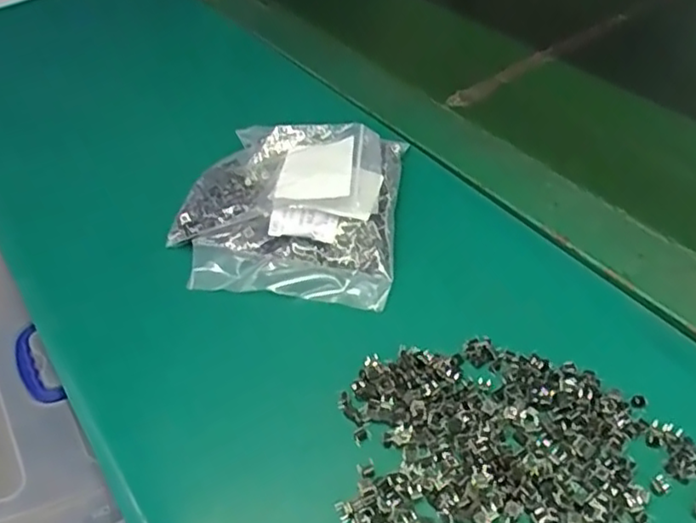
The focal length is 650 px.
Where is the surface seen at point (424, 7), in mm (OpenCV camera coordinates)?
(145, -483, 1233)

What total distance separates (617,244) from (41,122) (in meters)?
0.67

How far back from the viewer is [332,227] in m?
0.43

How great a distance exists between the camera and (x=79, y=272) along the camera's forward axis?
3.617 ft

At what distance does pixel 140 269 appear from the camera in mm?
1106

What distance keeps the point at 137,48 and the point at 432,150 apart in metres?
0.35

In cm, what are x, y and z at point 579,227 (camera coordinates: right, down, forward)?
(15.5, -2.3, 43.5)

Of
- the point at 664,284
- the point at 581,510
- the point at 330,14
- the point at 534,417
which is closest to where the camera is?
the point at 581,510

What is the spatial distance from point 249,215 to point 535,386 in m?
0.21

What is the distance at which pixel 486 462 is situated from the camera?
31.5cm

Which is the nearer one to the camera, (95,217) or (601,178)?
(601,178)

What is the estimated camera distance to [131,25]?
63.4 cm

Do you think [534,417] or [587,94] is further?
[587,94]

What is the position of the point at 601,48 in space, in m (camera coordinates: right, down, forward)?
(0.251, -0.210, 0.640)

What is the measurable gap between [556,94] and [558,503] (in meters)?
0.43

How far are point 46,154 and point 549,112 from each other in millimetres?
622

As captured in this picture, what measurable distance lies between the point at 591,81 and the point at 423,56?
2.346 feet

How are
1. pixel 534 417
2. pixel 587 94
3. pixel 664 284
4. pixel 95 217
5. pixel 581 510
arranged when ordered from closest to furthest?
pixel 581 510 → pixel 534 417 → pixel 664 284 → pixel 587 94 → pixel 95 217

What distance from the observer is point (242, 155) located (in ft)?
1.57

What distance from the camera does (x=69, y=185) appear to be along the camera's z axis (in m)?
0.90

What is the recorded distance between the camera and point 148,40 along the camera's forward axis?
0.67 m

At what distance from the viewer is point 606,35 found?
0.64 meters

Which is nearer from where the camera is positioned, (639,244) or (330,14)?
(639,244)
